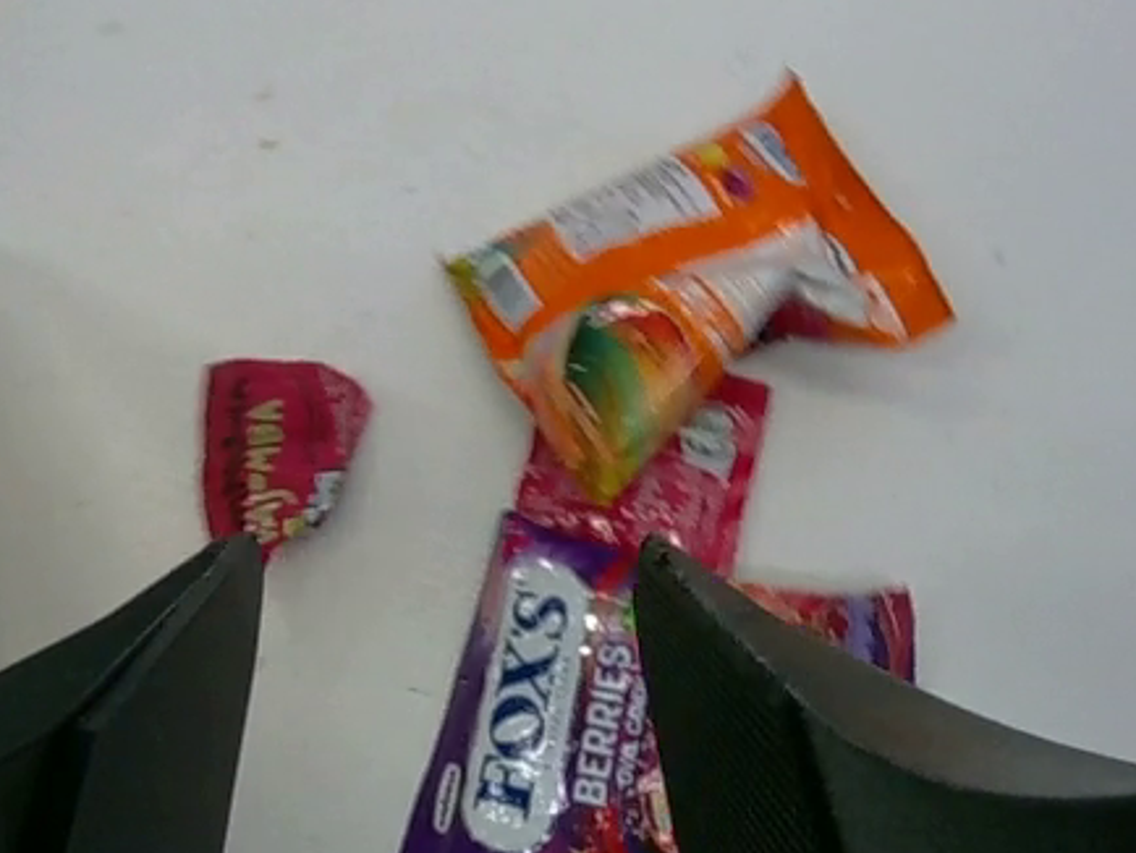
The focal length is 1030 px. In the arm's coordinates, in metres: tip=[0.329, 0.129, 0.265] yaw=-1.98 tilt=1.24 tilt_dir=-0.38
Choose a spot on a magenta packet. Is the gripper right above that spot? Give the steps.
Magenta packet: at (543, 801)
Spot straight below the gripper: (500, 688)
Offset right in the picture ~ 0.014 m
Offset up in the picture ~ -0.037 m
Picture right, in the arm's axes = (cos(yaw), sin(yaw)) = (cos(-1.98), sin(-1.98)) = (-0.398, -0.917)
Picture up, in the arm's axes = (-sin(yaw), cos(yaw)) = (0.917, -0.398)
Move = offset right * picture right + offset up * picture up = 0.014 * (-0.398, -0.917) + (-0.037) * (0.917, -0.398) = (-0.040, 0.002) m
New position = tip + move = (0.329, 0.129) + (-0.040, 0.002) = (0.289, 0.131) m
Length of the move = sqrt((-0.040)**2 + 0.002**2) = 0.040 m
Lined up (within 0.02 m)? 0.040 >= 0.02, so no
